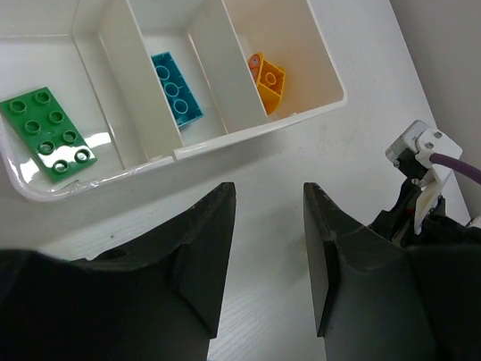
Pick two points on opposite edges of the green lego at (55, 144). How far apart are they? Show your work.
Physical size ≈ 6.4 cm
Edges: (19, 94), (75, 173)
Size in pixels = √((75 - 19)² + (173 - 94)²) = 97 px
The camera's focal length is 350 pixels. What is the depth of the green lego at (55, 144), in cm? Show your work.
Distance from the camera = focal length · physical size / size in pixels = 350 · 6.4 / 97 = 23.1 cm
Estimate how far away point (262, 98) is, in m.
0.35
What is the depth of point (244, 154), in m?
0.36
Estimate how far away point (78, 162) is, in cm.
24.7
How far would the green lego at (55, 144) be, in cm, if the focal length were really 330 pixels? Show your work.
Distance from the camera = focal length · physical size / size in pixels = 330 · 6.4 / 97 = 21.8 cm
